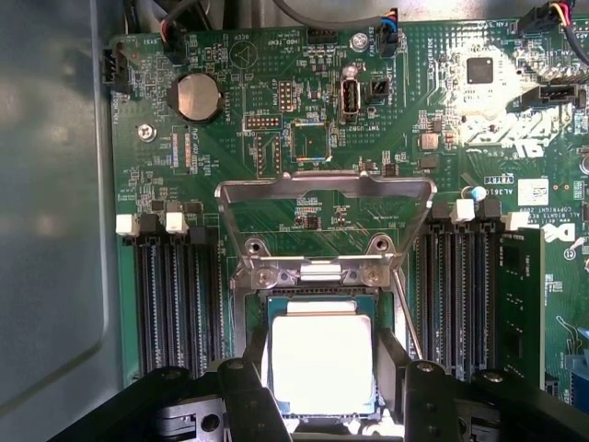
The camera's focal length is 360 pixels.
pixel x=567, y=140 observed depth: 0.157 m
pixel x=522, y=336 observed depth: 0.139 m
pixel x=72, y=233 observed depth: 0.139 m
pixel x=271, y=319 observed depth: 0.156 m
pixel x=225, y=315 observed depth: 0.164 m
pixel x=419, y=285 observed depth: 0.160 m
